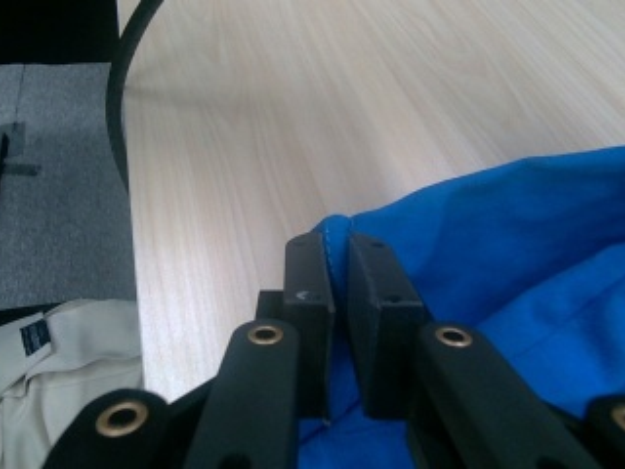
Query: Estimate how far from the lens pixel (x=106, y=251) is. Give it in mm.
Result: 1022 mm.
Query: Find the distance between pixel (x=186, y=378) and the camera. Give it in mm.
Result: 185 mm.
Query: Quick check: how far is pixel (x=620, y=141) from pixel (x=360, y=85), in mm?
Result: 168 mm.
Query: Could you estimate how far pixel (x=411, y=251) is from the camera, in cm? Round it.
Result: 17 cm.
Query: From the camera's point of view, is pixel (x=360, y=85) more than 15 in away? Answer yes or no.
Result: No.
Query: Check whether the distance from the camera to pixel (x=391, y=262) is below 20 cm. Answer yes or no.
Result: Yes.
